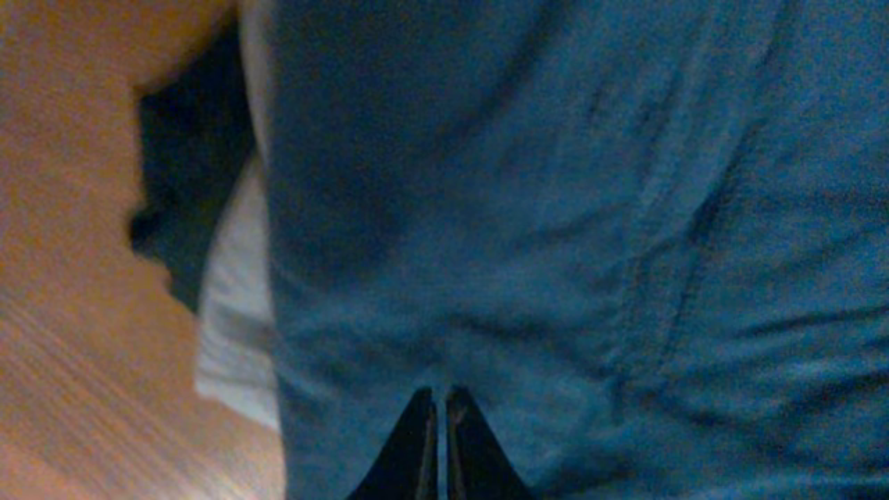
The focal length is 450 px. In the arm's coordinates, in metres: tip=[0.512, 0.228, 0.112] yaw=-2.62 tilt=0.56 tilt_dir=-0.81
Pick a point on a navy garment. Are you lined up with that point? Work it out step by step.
Navy garment: at (196, 127)
Where the gripper would land: (477, 350)
Gap right in the picture: about -0.129 m
Gap up in the picture: about 0.100 m
Picture right, in the arm's axes = (cos(yaw), sin(yaw)) = (cos(-2.62), sin(-2.62)) = (-0.867, -0.498)
Picture up, in the arm's axes = (-sin(yaw), cos(yaw)) = (0.498, -0.867)
Move = gap right * picture right + gap up * picture up = -0.129 * (-0.867, -0.498) + 0.100 * (0.498, -0.867) = (0.162, -0.022) m
New position = tip + move = (0.512, 0.228) + (0.162, -0.022) = (0.674, 0.206) m
Length of the move = sqrt(0.162^2 + (-0.022)^2) = 0.163 m
Lined up (within 0.02 m)? 0.163 >= 0.02, so no
